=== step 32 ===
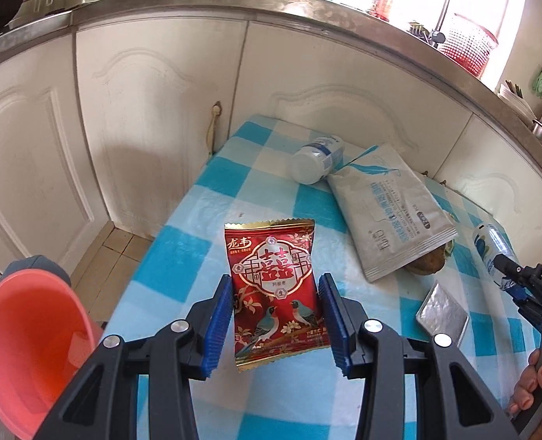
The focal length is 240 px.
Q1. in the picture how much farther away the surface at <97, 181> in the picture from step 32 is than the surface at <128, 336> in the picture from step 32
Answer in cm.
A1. 47 centimetres

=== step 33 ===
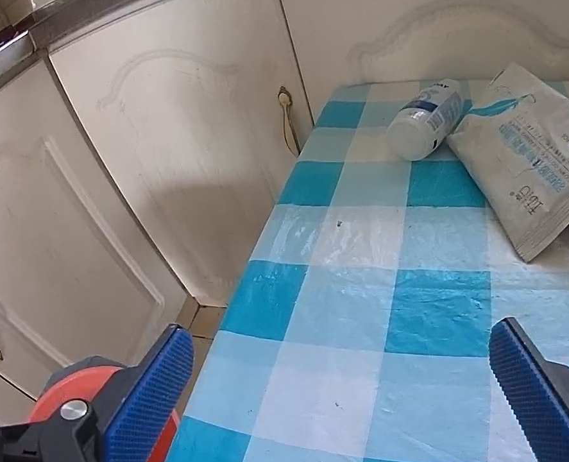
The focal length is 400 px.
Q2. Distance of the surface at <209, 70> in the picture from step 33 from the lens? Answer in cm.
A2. 48 centimetres

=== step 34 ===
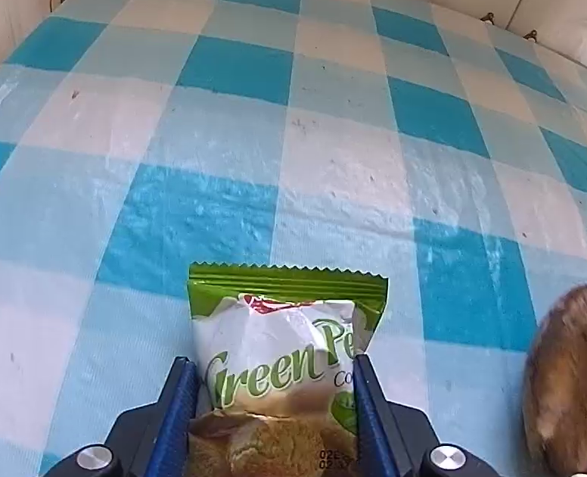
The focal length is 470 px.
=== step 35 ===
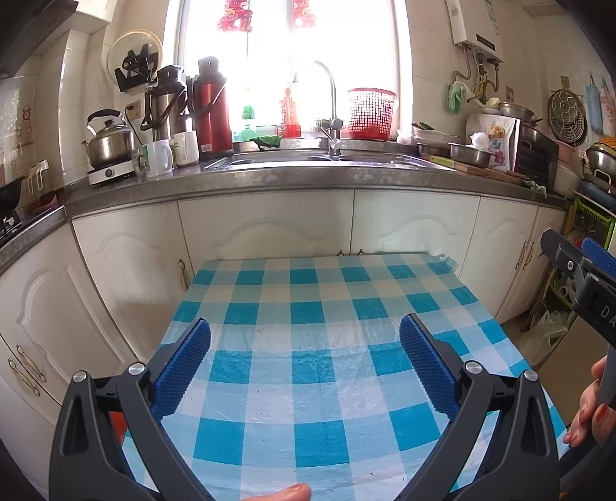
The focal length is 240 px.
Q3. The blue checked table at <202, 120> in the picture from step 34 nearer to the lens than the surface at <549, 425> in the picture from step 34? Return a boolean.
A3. False

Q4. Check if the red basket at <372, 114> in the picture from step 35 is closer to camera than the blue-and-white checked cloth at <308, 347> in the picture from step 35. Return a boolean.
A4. False

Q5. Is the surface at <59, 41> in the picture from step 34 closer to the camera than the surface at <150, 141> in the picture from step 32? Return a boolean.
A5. True

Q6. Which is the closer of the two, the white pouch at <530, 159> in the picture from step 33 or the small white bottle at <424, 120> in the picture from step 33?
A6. The white pouch

